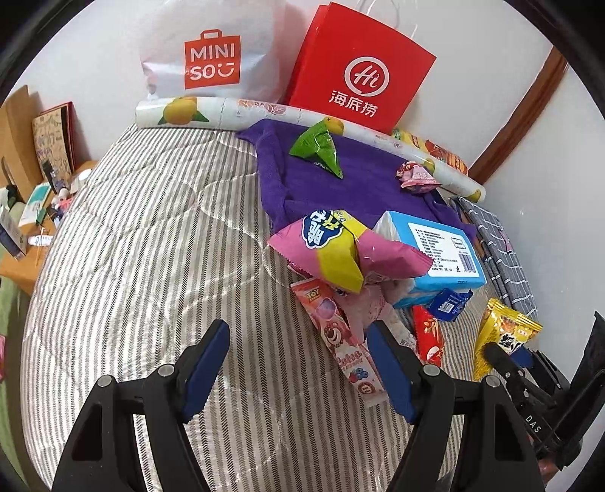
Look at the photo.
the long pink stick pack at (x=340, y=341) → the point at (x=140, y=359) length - 15 centimeters.
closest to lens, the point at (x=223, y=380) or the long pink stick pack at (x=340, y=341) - The point at (x=223, y=380).
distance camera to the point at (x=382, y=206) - 32 centimeters.
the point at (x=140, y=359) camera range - 13 centimeters.
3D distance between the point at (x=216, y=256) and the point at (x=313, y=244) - 9 centimeters.
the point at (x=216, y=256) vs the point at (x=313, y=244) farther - The point at (x=216, y=256).
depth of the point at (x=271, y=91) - 32 centimeters.
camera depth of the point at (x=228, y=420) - 13 centimeters.
